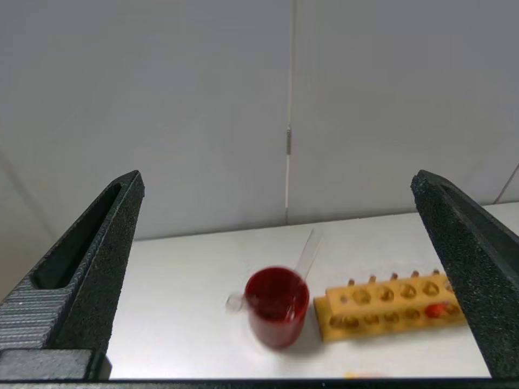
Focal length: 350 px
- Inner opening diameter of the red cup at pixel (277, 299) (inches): 2.9 inches
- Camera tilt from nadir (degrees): 45 degrees
